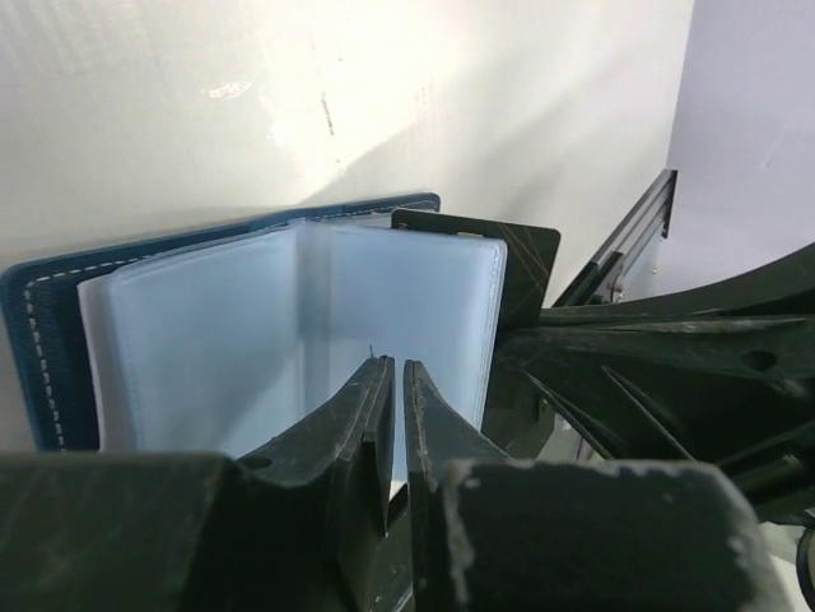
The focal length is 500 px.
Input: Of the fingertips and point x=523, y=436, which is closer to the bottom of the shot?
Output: Point x=523, y=436
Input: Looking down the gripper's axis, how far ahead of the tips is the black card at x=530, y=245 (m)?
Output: 0.036 metres
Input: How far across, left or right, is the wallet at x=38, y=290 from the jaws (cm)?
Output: Left 7.2 centimetres
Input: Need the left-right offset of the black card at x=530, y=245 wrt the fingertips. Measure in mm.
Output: Right 44 millimetres
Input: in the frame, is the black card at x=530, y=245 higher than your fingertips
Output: Yes
